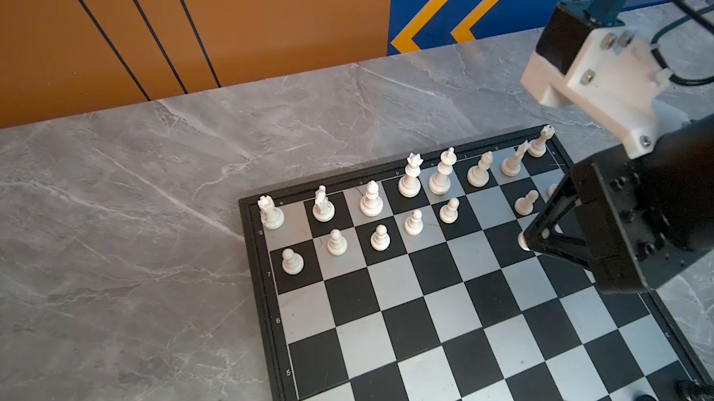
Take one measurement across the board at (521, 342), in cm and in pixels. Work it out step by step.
Actual size ~ 31.7 cm
Edges: (272, 390), (668, 315)
Size in pixels = sqrt((668 - 272)**2 + (390 - 315)**2) = 403 px
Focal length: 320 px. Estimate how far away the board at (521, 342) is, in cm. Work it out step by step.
Distance = focal length * actual size / size in pixels = 320 * 31.7 / 403 = 25.2 cm
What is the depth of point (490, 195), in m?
0.30
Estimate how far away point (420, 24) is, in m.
0.40
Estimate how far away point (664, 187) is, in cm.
15.1
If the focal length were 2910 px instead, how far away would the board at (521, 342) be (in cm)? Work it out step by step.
Distance = focal length * actual size / size in pixels = 2910 * 31.7 / 403 = 228.9 cm
